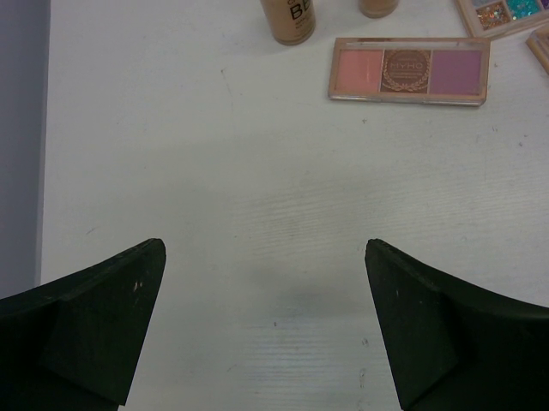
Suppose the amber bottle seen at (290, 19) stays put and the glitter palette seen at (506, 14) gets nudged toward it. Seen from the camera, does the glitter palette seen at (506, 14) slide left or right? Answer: Left
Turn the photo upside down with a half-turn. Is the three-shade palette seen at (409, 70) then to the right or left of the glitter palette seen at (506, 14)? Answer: Right
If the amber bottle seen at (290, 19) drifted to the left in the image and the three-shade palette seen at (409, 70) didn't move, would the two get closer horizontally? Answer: No
